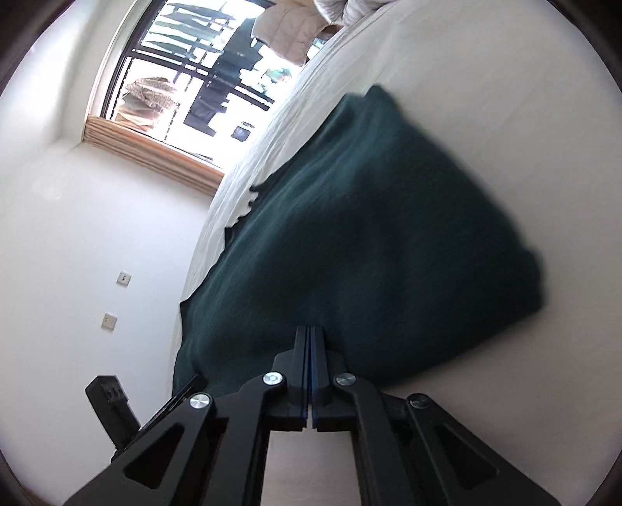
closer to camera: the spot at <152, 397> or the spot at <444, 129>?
It's the spot at <444, 129>.
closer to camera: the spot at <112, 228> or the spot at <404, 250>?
It's the spot at <404, 250>.
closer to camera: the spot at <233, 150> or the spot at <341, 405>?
It's the spot at <341, 405>.
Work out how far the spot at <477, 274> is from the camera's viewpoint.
Estimated at 8.0 centimeters.
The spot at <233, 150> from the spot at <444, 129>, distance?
Best guess: 375.7 centimeters.
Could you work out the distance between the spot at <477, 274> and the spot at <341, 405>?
It's about 7.3 centimeters.
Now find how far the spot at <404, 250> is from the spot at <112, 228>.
That's roughly 202.3 centimeters.
